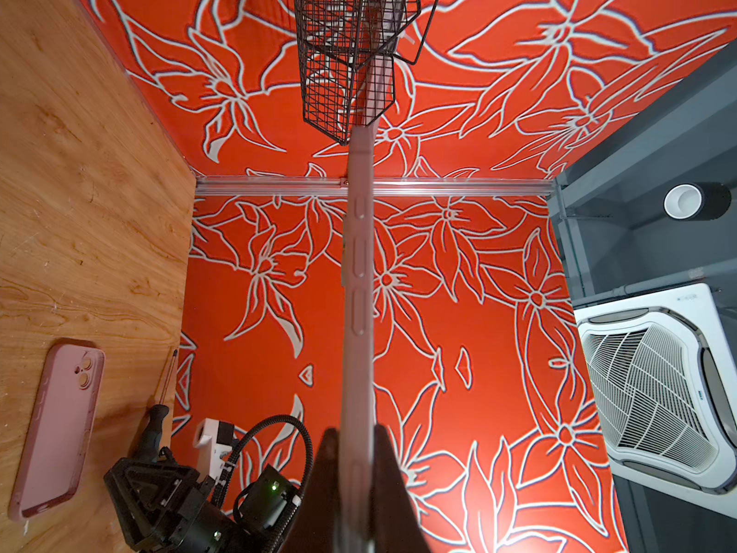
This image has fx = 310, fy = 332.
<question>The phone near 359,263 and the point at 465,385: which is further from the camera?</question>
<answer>The point at 465,385, I'd say.</answer>
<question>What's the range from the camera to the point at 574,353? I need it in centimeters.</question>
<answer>It's roughly 79.9 cm from the lens.</answer>
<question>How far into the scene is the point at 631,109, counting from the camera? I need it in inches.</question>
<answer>It's 25.1 in away.</answer>
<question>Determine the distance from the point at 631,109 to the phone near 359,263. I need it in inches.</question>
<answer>About 32.3 in.</answer>
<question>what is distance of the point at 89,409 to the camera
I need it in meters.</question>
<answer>The point at 89,409 sits about 0.357 m away.</answer>
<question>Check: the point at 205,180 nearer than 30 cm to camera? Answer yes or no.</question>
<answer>no</answer>
